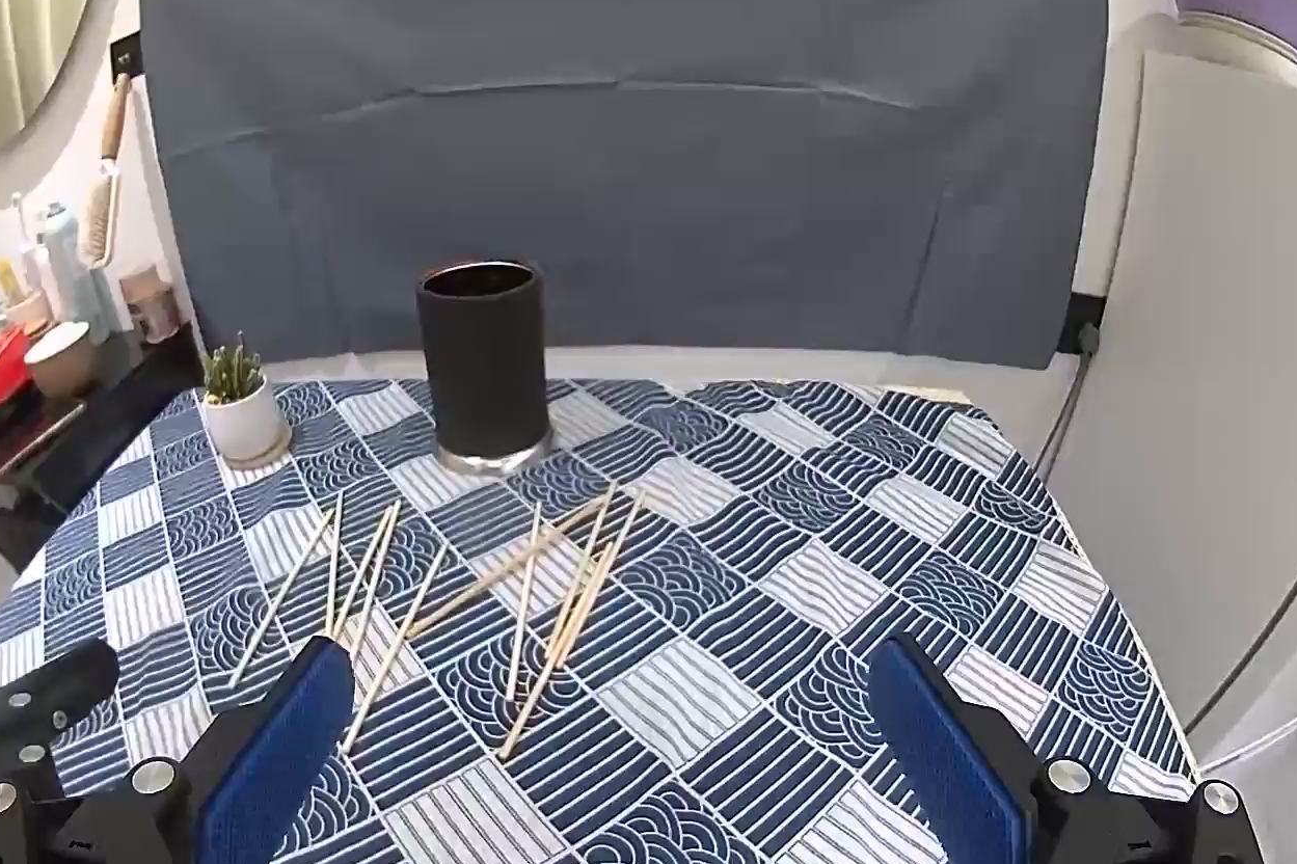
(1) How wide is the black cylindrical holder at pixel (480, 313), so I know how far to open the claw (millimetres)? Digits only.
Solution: 100
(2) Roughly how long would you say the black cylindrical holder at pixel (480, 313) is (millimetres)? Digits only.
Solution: 191
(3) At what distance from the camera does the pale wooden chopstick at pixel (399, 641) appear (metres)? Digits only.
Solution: 0.40
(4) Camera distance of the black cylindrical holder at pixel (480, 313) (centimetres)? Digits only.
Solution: 48
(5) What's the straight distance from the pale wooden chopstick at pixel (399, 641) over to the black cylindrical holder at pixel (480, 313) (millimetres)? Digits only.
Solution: 253
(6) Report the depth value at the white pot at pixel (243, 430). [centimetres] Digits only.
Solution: 55
